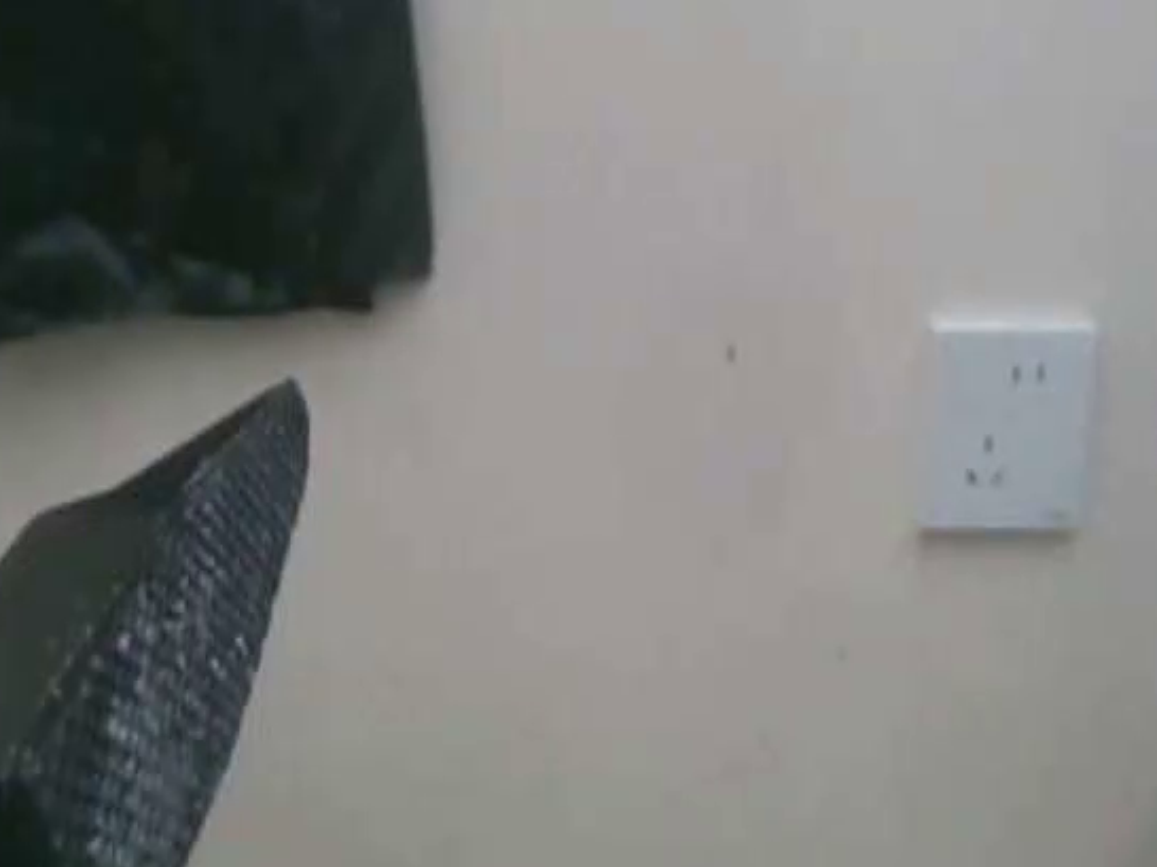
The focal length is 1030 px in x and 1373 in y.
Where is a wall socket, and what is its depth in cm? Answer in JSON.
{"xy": [1009, 420], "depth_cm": 58.1}
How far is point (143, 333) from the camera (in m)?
0.54
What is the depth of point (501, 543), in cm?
58.4
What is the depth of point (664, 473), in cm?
57.7
